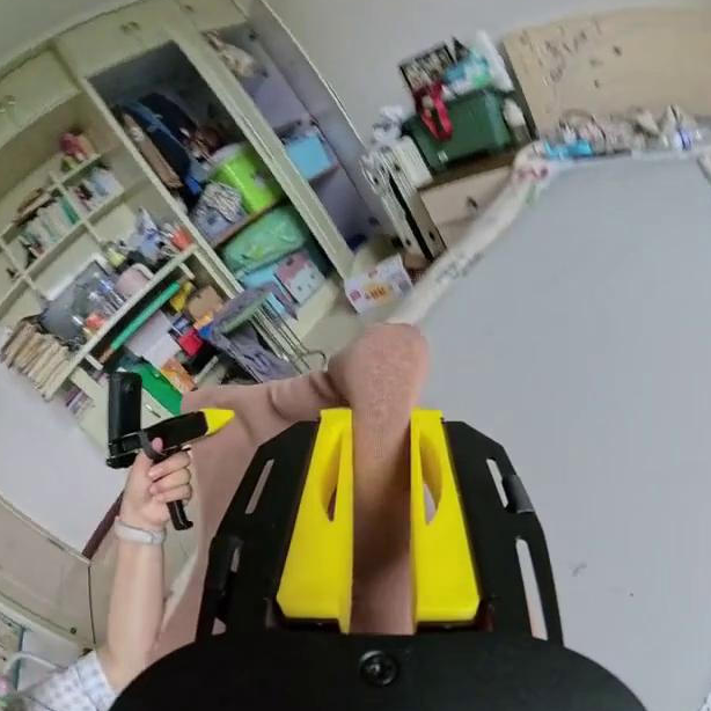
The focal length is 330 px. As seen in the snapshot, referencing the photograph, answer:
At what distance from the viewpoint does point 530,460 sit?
0.257 m

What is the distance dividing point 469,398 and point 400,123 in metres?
1.856

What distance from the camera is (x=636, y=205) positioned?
499mm

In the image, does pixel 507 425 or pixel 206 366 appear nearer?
pixel 507 425

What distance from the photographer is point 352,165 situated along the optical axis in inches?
91.34

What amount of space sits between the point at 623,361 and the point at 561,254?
299 mm

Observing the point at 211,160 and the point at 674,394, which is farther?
the point at 211,160

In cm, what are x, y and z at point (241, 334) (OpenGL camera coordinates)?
(-65.5, 13.5, -185.4)

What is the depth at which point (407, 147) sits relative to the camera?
1.657 m

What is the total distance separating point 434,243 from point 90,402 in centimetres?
220.6

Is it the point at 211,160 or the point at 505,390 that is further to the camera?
the point at 211,160

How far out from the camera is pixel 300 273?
238.0 cm

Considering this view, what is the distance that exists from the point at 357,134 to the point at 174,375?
80.11 inches

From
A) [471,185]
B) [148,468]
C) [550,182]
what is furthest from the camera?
[471,185]

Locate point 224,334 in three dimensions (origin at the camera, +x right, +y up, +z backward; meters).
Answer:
(-0.674, 0.124, -1.639)

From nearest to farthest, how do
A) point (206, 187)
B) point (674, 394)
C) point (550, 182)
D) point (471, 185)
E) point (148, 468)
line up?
point (674, 394)
point (148, 468)
point (550, 182)
point (471, 185)
point (206, 187)

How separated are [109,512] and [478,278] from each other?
2.826 meters

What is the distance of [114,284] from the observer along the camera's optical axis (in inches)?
64.74

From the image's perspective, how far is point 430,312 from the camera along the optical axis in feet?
1.876

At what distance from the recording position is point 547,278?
461mm

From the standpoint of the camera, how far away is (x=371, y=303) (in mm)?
2060

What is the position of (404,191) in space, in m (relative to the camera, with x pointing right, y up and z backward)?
(0.260, 0.940, -1.769)

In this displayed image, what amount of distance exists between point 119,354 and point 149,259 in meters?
0.633
